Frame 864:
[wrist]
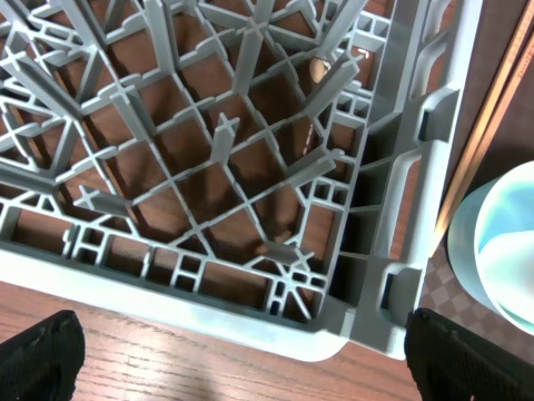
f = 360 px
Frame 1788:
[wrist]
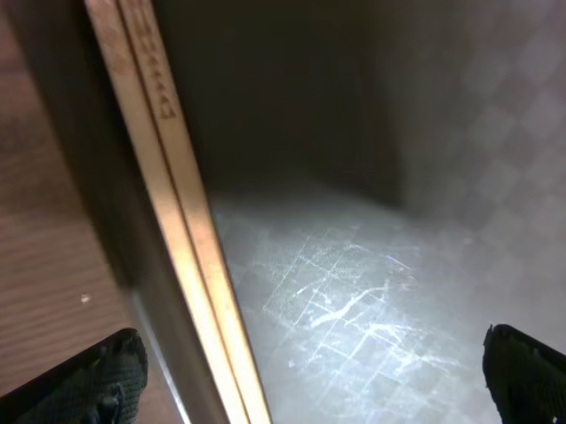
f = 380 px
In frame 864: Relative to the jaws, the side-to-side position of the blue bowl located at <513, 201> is 212 millimetres right.
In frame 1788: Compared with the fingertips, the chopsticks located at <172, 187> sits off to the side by 43 millimetres left.
